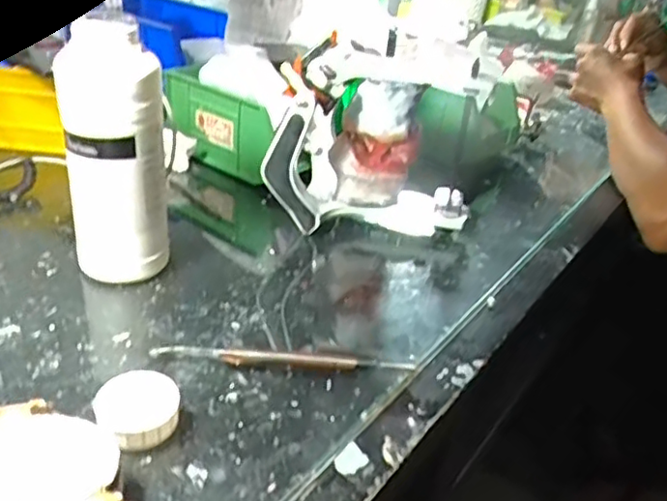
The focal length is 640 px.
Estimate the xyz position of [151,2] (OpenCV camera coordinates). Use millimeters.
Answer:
(-256, -348, 898)

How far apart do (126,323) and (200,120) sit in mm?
305

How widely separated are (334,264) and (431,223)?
103 mm

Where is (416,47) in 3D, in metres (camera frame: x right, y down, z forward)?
(0.176, -0.431, 1.362)

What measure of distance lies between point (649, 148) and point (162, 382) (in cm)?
64.4

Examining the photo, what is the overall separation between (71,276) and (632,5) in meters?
2.139

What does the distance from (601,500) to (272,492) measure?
1124 millimetres

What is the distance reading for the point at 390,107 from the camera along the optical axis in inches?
21.39

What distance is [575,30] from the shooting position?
1.785 m

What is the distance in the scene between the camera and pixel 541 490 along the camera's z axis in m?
1.312

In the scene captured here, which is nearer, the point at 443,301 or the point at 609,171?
the point at 443,301

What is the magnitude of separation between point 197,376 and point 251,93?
0.341m

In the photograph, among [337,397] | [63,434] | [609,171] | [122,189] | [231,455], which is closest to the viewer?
[63,434]

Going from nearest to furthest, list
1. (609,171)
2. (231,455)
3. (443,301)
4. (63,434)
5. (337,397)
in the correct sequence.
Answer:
(63,434) → (231,455) → (337,397) → (443,301) → (609,171)

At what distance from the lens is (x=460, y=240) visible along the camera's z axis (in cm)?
60.5

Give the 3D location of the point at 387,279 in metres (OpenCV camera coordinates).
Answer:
(0.045, 0.025, 0.540)

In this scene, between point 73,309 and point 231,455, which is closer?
point 231,455

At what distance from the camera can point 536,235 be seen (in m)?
0.629

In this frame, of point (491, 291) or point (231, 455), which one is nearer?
point (231, 455)

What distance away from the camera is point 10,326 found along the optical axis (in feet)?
1.429

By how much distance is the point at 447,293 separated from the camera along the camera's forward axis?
20.67 inches

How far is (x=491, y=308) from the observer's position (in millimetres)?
519

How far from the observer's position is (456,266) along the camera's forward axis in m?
0.567
